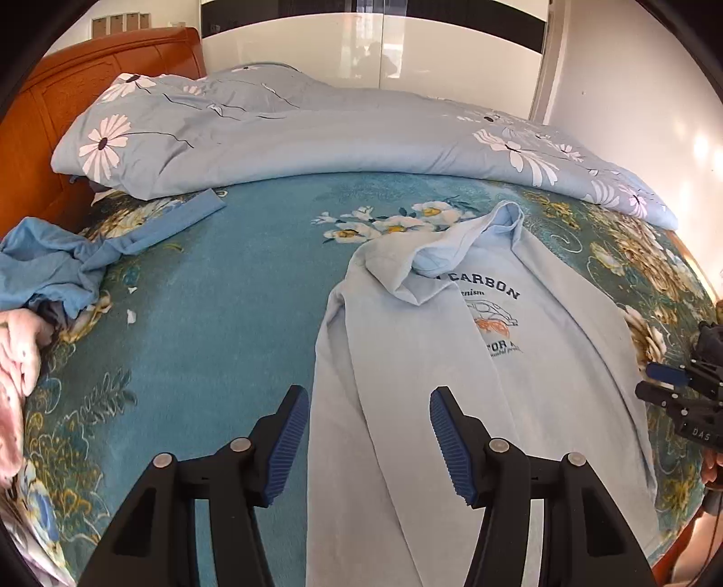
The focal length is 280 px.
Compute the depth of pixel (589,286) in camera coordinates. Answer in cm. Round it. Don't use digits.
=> twenty-seven centimetres
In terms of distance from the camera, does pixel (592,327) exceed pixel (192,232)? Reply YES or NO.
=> NO
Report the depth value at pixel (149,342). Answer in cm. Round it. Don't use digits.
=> twenty-three centimetres
